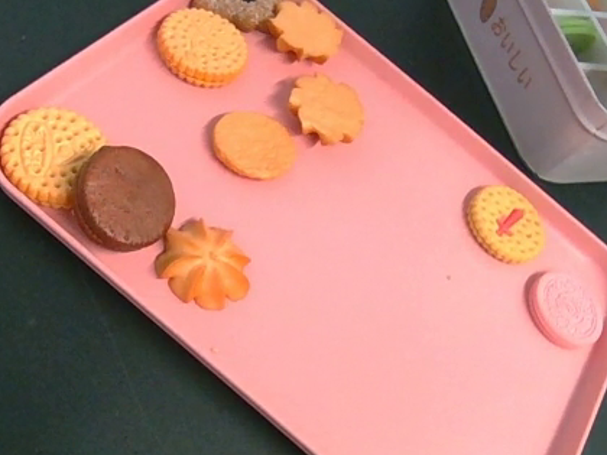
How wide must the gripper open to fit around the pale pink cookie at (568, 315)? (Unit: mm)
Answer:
45 millimetres
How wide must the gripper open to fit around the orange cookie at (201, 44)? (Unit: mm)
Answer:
48 millimetres
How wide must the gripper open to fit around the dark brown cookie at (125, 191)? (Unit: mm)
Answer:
43 millimetres
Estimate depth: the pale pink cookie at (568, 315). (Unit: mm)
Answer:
336 millimetres
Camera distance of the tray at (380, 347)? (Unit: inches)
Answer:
11.8 inches
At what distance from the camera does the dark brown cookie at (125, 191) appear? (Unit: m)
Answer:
0.261 metres
